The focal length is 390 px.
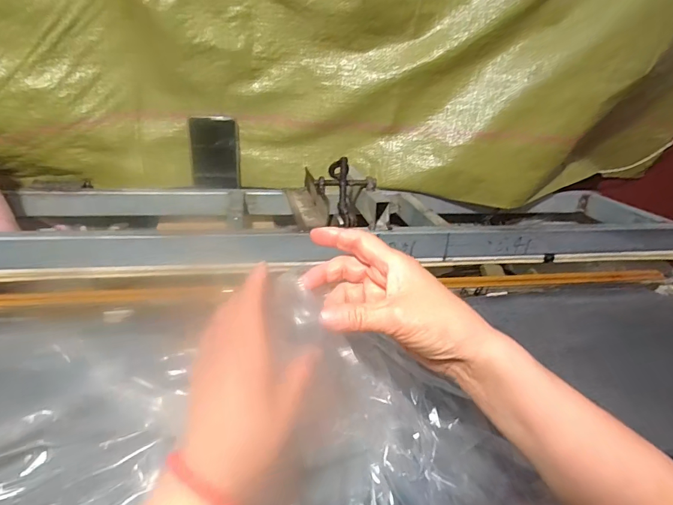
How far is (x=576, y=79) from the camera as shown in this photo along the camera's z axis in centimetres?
57.9

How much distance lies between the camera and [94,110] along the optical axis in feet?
1.870

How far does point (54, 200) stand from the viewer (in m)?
0.587

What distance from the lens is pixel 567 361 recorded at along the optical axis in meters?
0.643

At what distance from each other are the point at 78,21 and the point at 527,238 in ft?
2.177

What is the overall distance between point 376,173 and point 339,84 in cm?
15.7

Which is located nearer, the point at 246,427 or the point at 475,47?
the point at 246,427

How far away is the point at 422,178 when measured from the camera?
2.202 feet

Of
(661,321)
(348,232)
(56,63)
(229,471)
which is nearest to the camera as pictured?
(229,471)

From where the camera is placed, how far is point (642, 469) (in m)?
0.258

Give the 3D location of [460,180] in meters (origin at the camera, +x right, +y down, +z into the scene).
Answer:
(0.208, -0.120, 0.669)

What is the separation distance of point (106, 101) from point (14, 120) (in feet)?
0.392

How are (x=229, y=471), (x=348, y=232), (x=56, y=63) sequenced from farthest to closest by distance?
(x=56, y=63) → (x=348, y=232) → (x=229, y=471)

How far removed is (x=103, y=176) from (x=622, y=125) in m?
0.909

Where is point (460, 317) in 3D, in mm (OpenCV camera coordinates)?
(87, 46, 280)

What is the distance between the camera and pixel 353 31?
574 mm

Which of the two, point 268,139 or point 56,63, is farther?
point 268,139

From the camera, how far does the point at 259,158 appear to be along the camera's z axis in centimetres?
67.5

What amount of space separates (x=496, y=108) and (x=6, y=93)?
0.692 metres

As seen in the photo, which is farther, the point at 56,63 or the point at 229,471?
the point at 56,63

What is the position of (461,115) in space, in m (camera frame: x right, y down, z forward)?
(0.199, -0.218, 0.635)

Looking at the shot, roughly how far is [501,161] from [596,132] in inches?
9.17

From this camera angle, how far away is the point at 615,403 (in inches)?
24.19
